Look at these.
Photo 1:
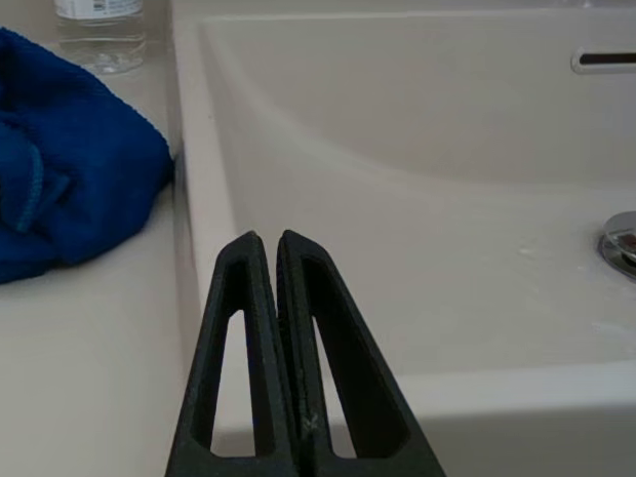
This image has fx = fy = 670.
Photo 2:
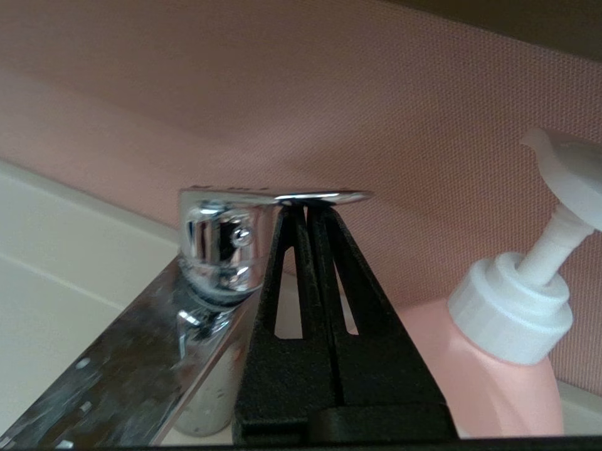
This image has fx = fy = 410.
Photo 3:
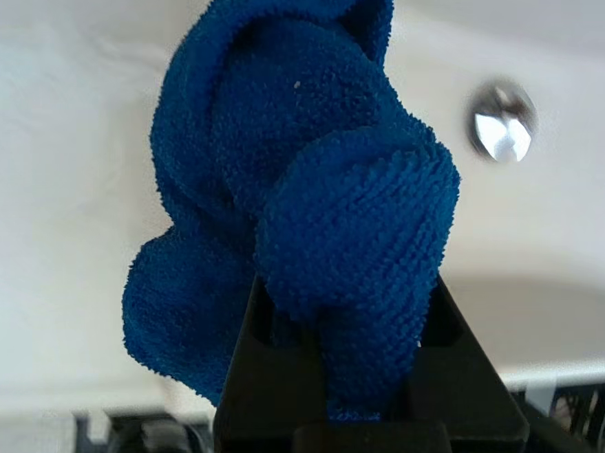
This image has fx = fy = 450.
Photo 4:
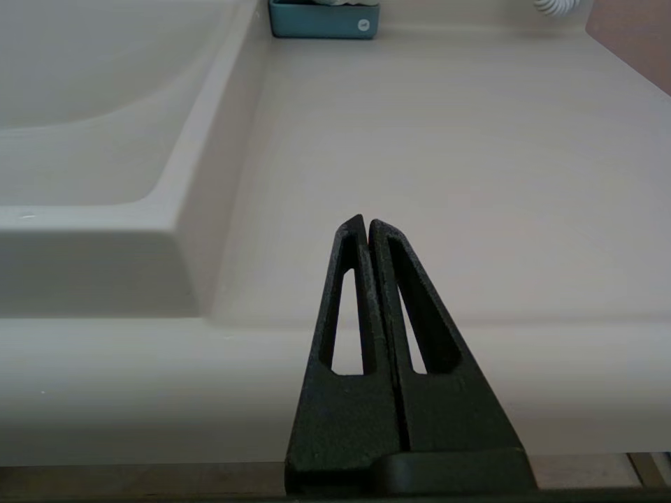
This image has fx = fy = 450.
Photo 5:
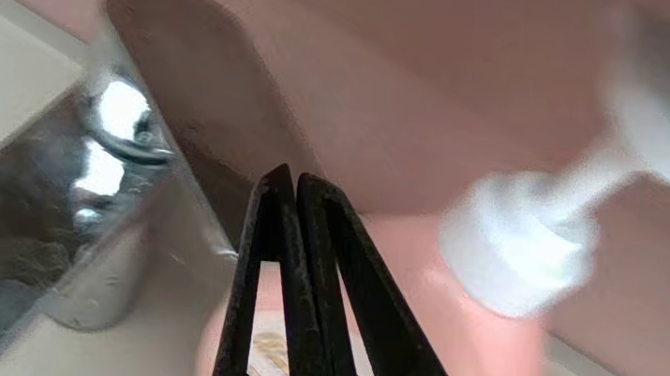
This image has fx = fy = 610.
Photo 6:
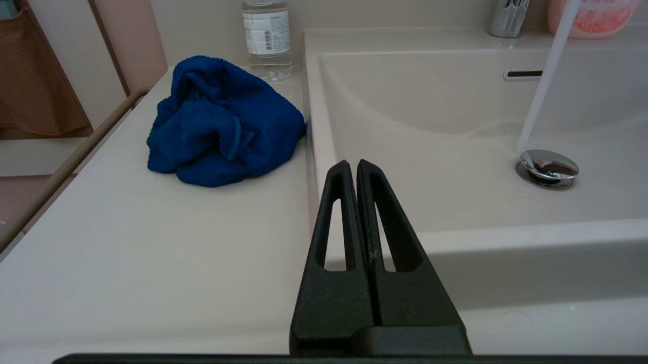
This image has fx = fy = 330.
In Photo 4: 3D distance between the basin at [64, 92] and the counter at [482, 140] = 16.2 inches
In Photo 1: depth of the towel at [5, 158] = 9.8 inches
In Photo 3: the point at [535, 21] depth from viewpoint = 17.5 inches
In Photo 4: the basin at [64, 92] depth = 17.8 inches
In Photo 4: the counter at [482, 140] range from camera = 14.3 inches
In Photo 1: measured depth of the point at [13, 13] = 20.4 inches
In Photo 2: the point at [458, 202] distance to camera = 9.1 inches
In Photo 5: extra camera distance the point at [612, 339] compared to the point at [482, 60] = 2.3 inches
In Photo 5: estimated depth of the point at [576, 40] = 8.8 inches
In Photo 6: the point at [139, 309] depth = 8.2 inches
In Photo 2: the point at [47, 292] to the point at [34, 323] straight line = 1.2 inches
